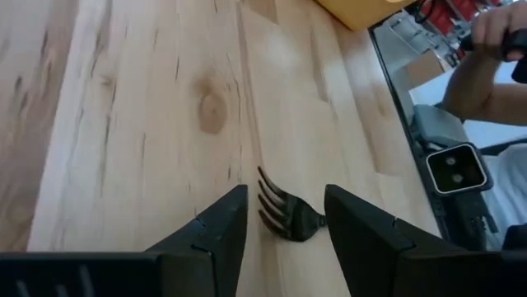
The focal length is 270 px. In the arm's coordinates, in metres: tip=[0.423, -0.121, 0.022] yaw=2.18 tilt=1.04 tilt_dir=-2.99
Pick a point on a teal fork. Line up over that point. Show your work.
Teal fork: at (283, 216)
Going straight down, the gripper lands at: (246, 216)
Offset right in the image ≈ 0.022 m
Offset up in the image ≈ 0.004 m
Image right, in the arm's axes = (cos(yaw), sin(yaw)) = (cos(2.18), sin(2.18)) = (-0.572, 0.820)
Image up, in the arm's axes = (-sin(yaw), cos(yaw)) = (-0.820, -0.572)
Move = offset right × image right + offset up × image up = 0.022 × (-0.572, 0.820) + 0.004 × (-0.820, -0.572) = (-0.016, 0.016) m
Target = tip + move = (0.423, -0.121) + (-0.016, 0.016) = (0.407, -0.105) m
Length of the move = √((-0.016)² + 0.016²) = 0.023 m
Already lined up (within 0.02 m)? 0.023 ≥ 0.02, so no
